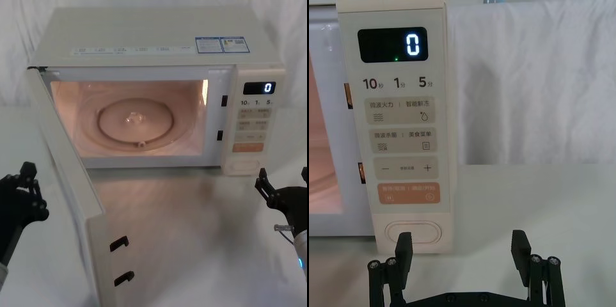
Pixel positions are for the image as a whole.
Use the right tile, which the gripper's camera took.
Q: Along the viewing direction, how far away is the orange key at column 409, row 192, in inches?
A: The orange key at column 409, row 192 sits about 9.4 in away.
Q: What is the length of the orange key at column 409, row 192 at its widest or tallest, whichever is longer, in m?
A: I make the orange key at column 409, row 192 about 0.058 m.
